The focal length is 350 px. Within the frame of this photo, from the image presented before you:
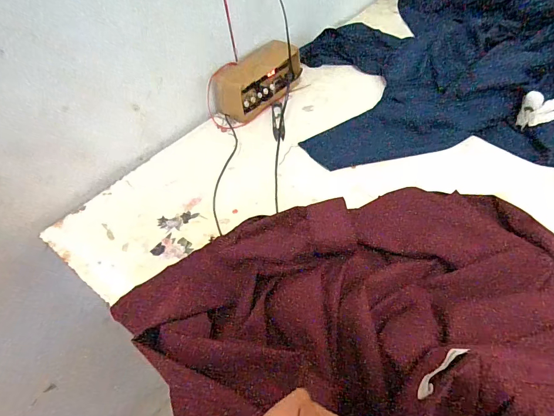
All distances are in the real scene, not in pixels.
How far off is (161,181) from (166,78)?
0.178 meters

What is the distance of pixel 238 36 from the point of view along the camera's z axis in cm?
68.5

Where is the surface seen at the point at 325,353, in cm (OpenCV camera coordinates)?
(5.1, 15.0, 36.1)

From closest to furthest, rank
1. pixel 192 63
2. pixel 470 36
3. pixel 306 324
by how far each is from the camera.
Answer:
pixel 306 324 < pixel 192 63 < pixel 470 36

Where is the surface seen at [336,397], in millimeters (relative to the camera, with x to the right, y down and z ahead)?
(57, 180, 331)

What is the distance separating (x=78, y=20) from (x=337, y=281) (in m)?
0.474

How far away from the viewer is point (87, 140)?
1.865 ft

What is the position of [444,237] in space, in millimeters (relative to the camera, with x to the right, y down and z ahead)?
(214, 37, 435)

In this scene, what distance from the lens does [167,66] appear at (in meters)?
0.611

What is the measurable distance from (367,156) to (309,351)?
1.161 ft

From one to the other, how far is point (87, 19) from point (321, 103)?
398mm

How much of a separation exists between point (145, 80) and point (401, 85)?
47.5 centimetres

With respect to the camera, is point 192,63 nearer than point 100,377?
Yes

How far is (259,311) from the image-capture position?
0.399 m

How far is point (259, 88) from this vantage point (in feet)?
2.287

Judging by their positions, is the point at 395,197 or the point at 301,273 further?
the point at 395,197

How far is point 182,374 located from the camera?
360 millimetres

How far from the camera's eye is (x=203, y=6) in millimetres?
607

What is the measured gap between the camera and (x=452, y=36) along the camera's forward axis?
2.428 feet

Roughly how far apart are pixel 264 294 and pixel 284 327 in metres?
0.046

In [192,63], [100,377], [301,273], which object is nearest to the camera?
[301,273]

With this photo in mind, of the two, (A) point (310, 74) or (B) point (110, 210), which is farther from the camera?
(A) point (310, 74)

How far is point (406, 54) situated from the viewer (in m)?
0.753
